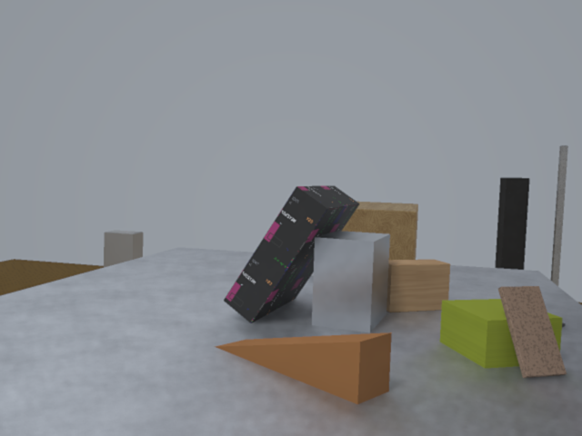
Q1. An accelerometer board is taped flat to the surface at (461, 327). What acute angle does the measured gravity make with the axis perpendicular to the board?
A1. 90 deg

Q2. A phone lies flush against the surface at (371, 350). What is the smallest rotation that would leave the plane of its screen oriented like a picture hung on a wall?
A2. 0 deg

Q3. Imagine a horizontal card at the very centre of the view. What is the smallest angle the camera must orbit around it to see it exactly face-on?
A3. 86 deg

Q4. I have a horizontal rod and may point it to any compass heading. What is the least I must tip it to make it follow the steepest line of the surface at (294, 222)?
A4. 90 deg

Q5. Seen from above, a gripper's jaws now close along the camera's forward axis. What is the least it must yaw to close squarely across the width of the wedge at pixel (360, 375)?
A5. 46 deg

